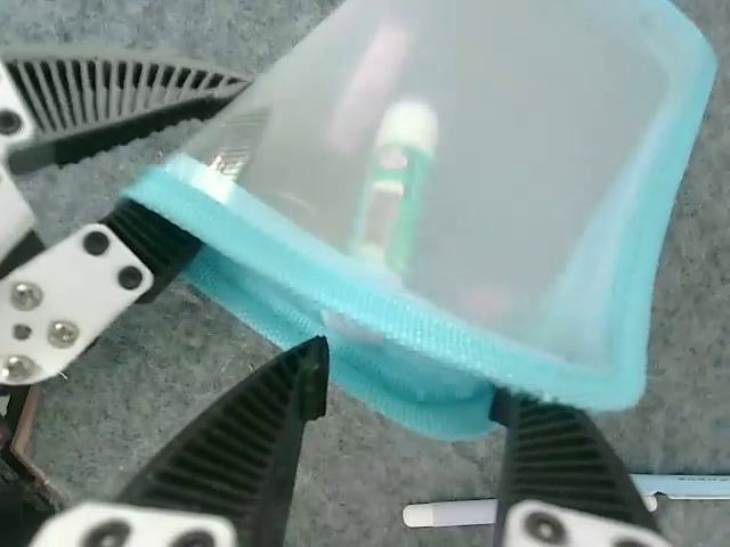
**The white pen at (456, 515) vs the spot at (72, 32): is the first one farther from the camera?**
yes

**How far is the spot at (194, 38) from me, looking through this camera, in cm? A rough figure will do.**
24

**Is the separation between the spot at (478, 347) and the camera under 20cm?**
yes

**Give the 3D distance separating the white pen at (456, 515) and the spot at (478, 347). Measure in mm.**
214

